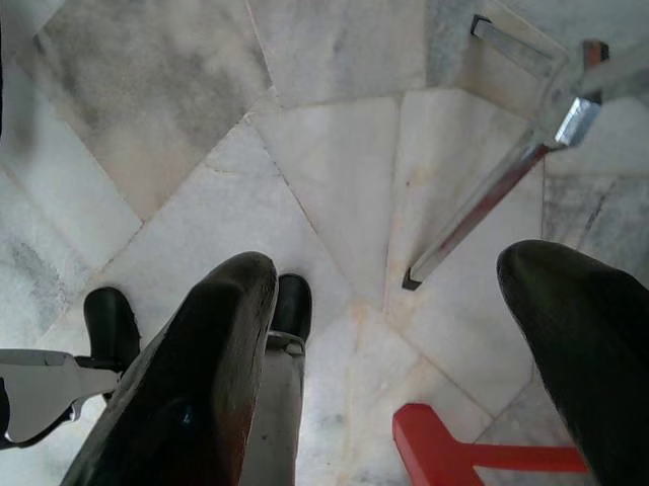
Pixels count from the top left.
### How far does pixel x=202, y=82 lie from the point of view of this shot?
0.606m

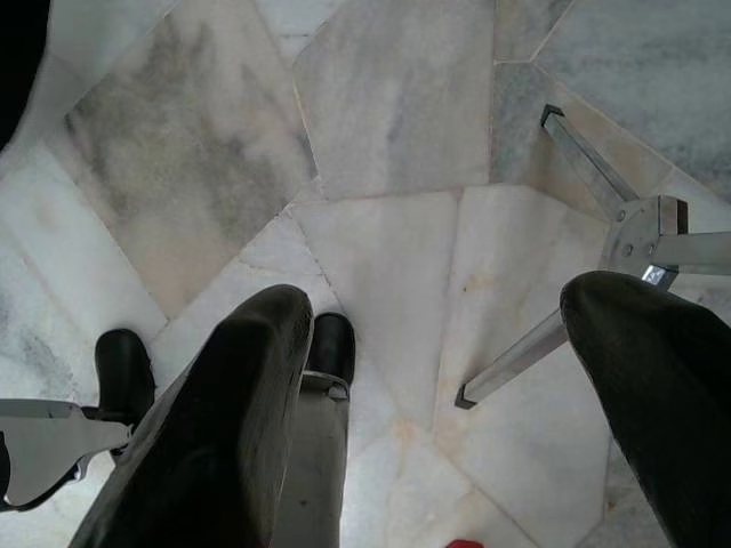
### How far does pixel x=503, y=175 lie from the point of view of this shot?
0.630m

